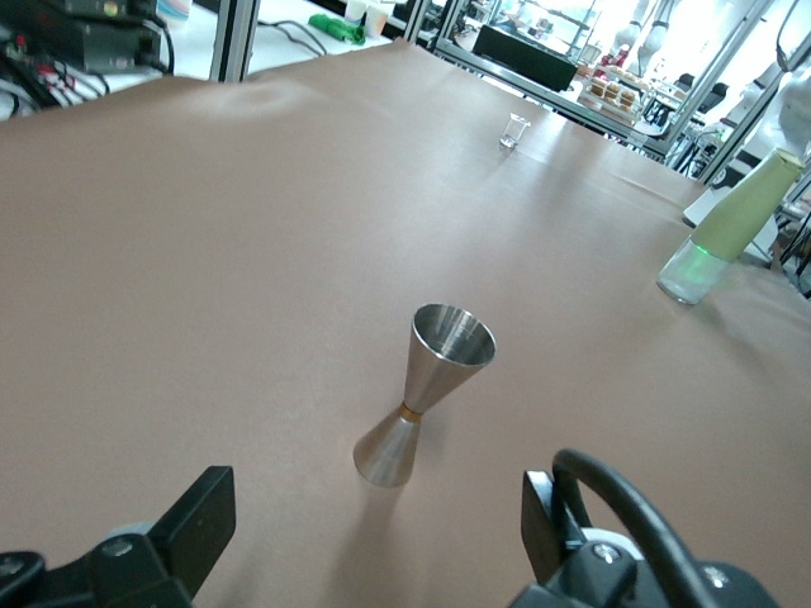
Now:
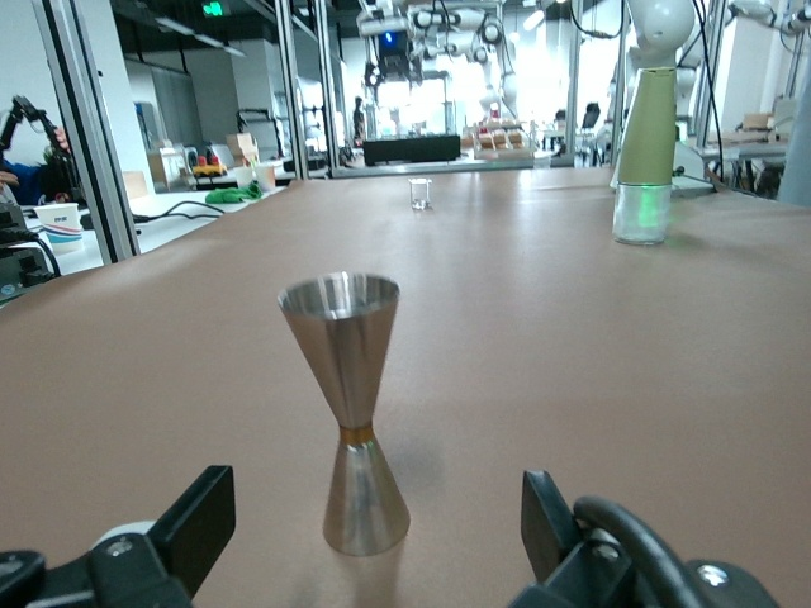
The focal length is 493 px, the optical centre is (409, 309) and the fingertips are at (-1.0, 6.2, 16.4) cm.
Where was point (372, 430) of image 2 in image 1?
[421, 415]
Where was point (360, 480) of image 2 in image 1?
[396, 440]
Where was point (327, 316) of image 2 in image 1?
[436, 351]
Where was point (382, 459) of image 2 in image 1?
[416, 432]
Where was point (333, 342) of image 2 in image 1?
[437, 372]
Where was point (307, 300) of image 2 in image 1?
[423, 329]
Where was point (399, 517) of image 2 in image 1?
[408, 470]
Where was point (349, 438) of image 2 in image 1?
[405, 414]
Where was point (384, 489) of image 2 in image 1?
[408, 452]
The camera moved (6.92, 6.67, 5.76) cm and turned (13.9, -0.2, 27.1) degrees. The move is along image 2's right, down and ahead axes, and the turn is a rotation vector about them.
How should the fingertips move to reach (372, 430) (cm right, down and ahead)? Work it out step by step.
Match in image 1: (421, 415)
Lens distortion: small
Without the rotation = (421, 415) rotated by (-13.9, 0.2, -27.1) degrees = (504, 525)
Shift in x = 504 - 372 = 132 px
Pixels from centre = 504 - 409 = 95 px
Depth = (focal length · move right - pixels from centre · move ahead) / shift = (493 · 6.92 - 95 · 5.76) / 132 = (3411.56 - 547.2) / 132 = 2864.36 / 132 = 21.7 cm
Right of the camera = (x - centre x) · depth / focal length = (372 - 409) · 21.7 / 493 = -1.6 cm
Down from the camera = (y - centre y) · depth / focal length = (430 - 309) · 21.7 / 493 = 5.3 cm
Offset = (right, down, depth) - fingertips = (-1.6, 5.3, 21.7) - (-1.0, 6.2, 16.4) = (-0.6, -0.9, 5.3) cm
Between the fingers? no
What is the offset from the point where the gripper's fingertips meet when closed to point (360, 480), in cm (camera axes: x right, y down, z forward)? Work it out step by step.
Match in image 1: (396, 440)
Lens distortion: small
Without the rotation = (396, 440) rotated by (-13.9, 0.2, -27.1) degrees = (493, 565)
Shift in x = 493 - 360 = 133 px
Pixels from centre = 493 - 409 = 84 px
Depth = (focal length · move right - pixels from centre · move ahead) / shift = (493 · 6.92 - 84 · 5.76) / 133 = (3411.56 - 483.84) / 133 = 2927.72 / 133 = 22.0 cm
Right of the camera = (x - centre x) · depth / focal length = (360 - 409) · 22.0 / 493 = -2.2 cm
Down from the camera = (y - centre y) · depth / focal length = (480 - 309) · 22.0 / 493 = 7.6 cm
Offset = (right, down, depth) - fingertips = (-2.2, 7.6, 22.0) - (-1.0, 6.2, 16.4) = (-1.2, 1.4, 5.6) cm
Between the fingers? no
